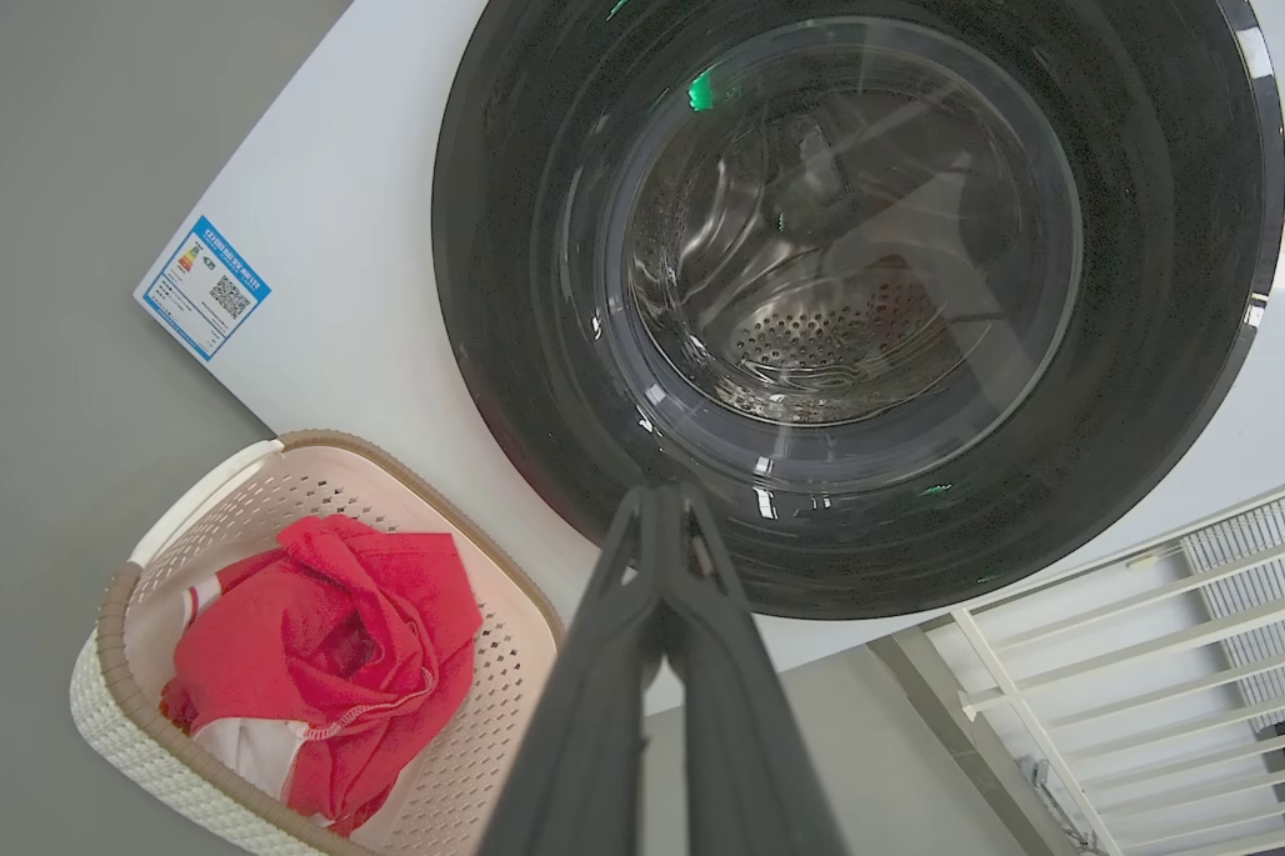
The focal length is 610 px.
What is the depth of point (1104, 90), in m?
0.275
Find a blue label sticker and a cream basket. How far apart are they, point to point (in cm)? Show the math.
Blue label sticker: at (205, 295), depth ≈ 42.9 cm
Cream basket: at (315, 472), depth ≈ 40.3 cm
Gap in the image plane ≈ 16.1 cm
Depth gap = 42.9 − 40.3 = 2.6 cm
Distance = √(gap in the image plane² + depth gap²) = √(16.1² + 2.6²) = 16.3 cm
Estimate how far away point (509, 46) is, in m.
0.291
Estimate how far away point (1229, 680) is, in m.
1.219
